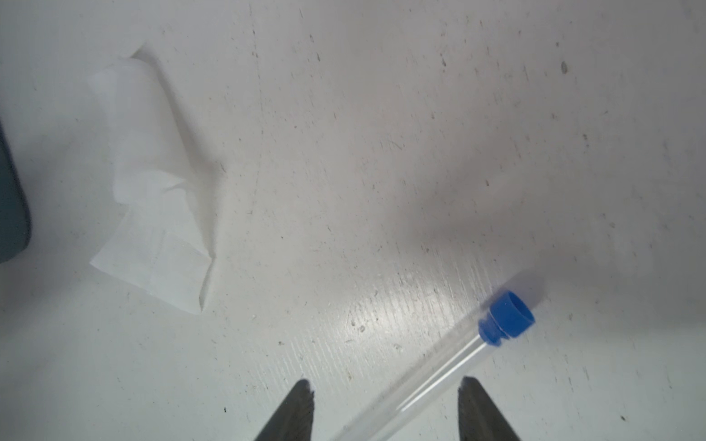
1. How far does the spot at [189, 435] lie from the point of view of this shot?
That's 22 cm.
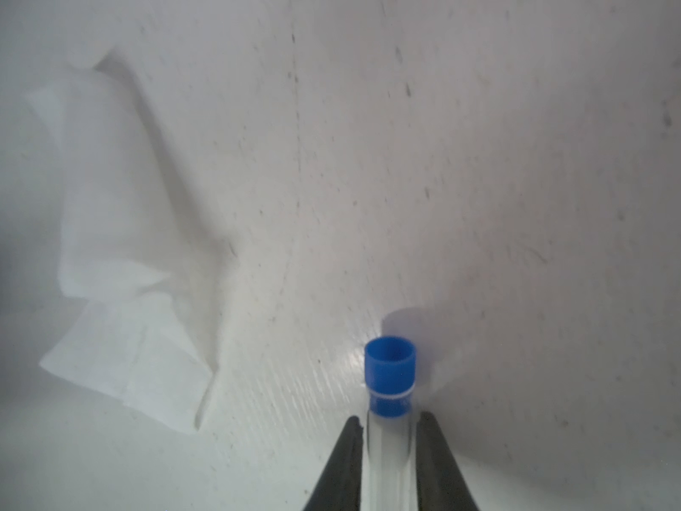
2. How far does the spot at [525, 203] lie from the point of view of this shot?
That's 7 cm.
